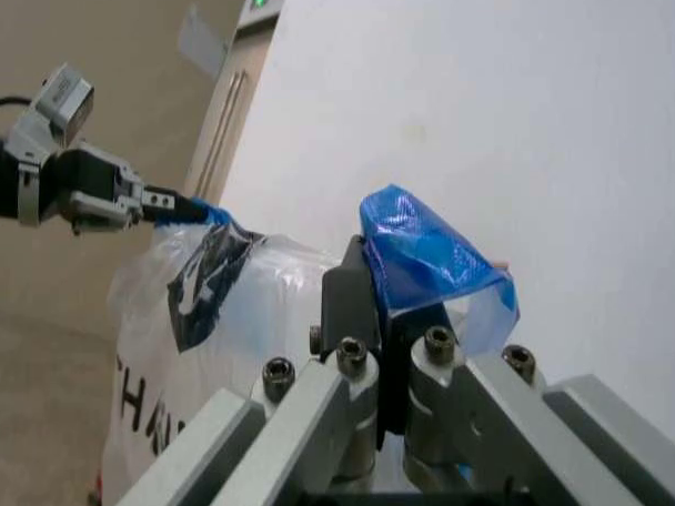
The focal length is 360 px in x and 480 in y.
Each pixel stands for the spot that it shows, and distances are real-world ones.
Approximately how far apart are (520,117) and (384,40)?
0.352 metres

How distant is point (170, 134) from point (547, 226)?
182.4cm

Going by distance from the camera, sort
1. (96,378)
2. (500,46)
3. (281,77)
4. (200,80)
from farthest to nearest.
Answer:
(200,80) → (96,378) → (281,77) → (500,46)

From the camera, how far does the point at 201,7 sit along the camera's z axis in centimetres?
181.0

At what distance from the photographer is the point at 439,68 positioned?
2.230 feet

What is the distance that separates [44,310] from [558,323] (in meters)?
2.015

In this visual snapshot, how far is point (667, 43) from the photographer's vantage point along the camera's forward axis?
0.463m

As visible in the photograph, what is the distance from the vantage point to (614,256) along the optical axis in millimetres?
441

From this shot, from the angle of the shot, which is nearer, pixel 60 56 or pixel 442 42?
pixel 442 42

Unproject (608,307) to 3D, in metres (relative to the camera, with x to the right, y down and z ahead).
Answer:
(0.323, 0.049, 0.432)

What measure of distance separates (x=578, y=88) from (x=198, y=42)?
178.6cm

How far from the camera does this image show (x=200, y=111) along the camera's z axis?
192.7cm

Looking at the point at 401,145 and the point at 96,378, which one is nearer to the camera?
the point at 401,145

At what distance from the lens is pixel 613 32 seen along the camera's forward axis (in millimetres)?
504

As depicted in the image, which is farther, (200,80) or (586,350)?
(200,80)

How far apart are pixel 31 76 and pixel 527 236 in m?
1.829

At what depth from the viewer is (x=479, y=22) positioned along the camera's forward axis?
650mm

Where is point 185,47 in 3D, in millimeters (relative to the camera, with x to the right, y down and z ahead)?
(-756, -770, 1778)

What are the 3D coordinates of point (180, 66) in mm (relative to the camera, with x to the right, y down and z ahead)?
(-795, -710, 1804)

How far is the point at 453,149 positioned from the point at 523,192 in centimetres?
13.3

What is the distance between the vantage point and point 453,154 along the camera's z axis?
2.013 feet

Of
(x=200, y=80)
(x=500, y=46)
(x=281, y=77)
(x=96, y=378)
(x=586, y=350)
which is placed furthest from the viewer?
(x=200, y=80)

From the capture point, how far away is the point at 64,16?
144.8 centimetres
